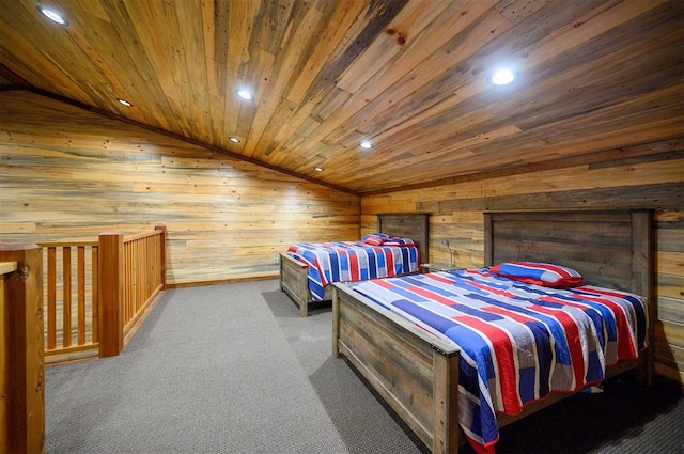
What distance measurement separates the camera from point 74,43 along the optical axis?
2.34 metres

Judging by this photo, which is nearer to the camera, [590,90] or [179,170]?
[590,90]

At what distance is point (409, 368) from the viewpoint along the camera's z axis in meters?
1.44

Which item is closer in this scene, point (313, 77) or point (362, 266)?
point (313, 77)

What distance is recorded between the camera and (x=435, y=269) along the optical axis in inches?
133

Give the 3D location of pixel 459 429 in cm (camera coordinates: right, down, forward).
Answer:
(54, 93, 126)

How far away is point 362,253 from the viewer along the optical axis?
372 cm

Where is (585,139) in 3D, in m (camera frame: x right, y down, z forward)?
(1.84, -0.66, 2.08)

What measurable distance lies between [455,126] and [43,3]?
124 inches

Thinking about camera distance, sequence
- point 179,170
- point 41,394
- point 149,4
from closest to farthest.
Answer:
point 41,394, point 149,4, point 179,170

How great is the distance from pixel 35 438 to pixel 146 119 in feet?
13.5

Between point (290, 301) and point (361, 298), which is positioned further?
point (290, 301)

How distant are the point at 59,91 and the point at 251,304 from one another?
3997 mm

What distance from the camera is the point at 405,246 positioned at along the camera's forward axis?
4.07 m

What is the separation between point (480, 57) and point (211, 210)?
459 cm

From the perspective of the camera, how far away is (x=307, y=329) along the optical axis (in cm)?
294

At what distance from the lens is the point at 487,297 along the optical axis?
196 centimetres

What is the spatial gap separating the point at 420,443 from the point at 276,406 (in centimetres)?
89

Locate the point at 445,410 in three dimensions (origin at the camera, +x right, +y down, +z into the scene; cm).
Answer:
(44, 79, 118)

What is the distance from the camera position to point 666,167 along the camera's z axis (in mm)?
1900

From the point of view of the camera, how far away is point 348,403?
179 centimetres

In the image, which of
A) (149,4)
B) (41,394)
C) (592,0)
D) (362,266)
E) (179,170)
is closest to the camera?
(592,0)

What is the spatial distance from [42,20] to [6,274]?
2227mm
